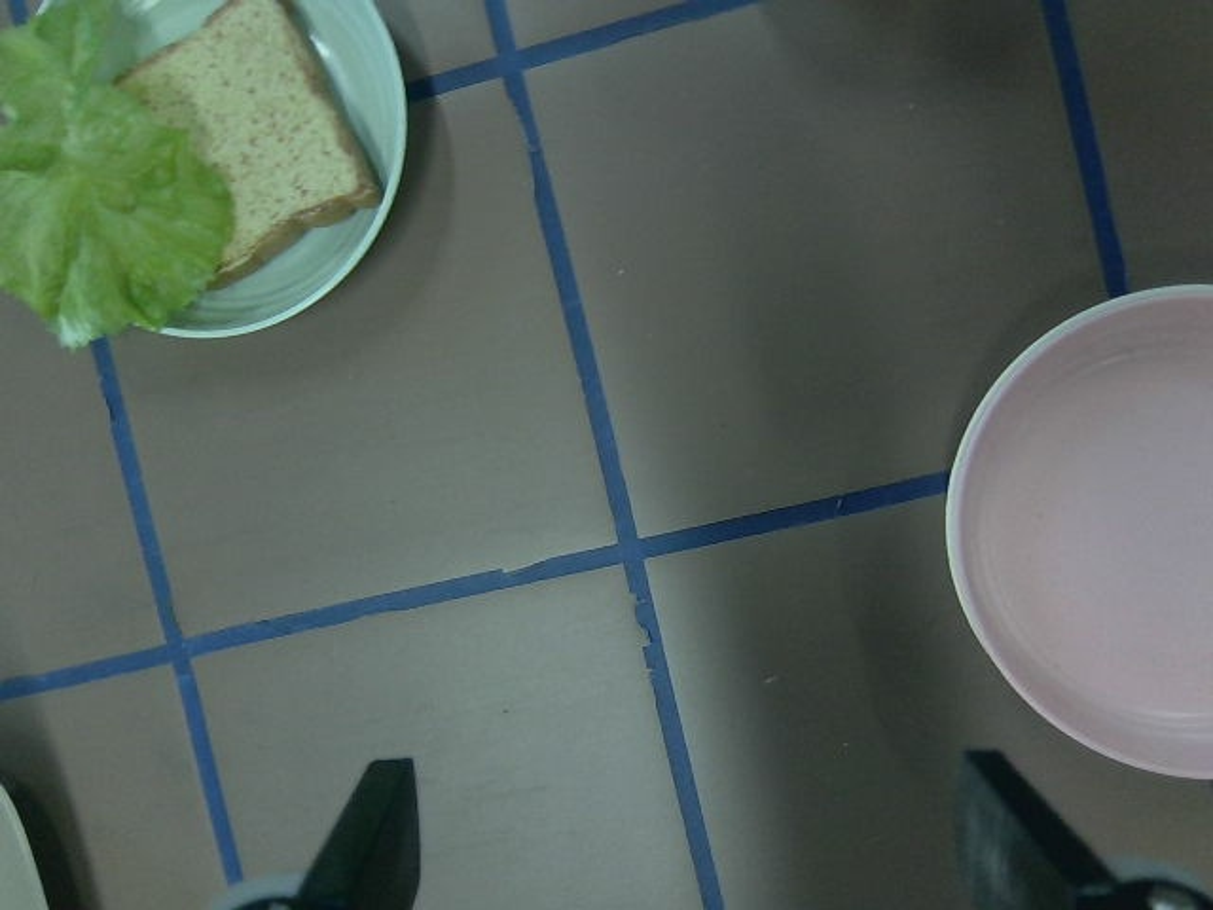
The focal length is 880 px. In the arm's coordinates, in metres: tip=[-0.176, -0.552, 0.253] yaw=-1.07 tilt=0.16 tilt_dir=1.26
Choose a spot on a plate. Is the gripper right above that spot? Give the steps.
Plate: at (1081, 491)
Going straight down, the gripper lands at: (703, 578)
Offset right in the image ≈ 0.169 m
Offset up in the image ≈ 0.040 m
Image right, in the arm's axes = (cos(yaw), sin(yaw)) = (cos(-1.07), sin(-1.07)) = (0.480, -0.877)
Image up, in the arm's axes = (-sin(yaw), cos(yaw)) = (0.877, 0.480)
Move = offset right * image right + offset up * image up = 0.169 * (0.480, -0.877) + 0.040 * (0.877, 0.480) = (0.116, -0.129) m
Goal = tip + move = (-0.176, -0.552) + (0.116, -0.129) = (-0.060, -0.681) m
Length of the move = sqrt(0.116^2 + (-0.129)^2) = 0.173 m
Lined up (within 0.02 m)? 0.173 >= 0.02, so no
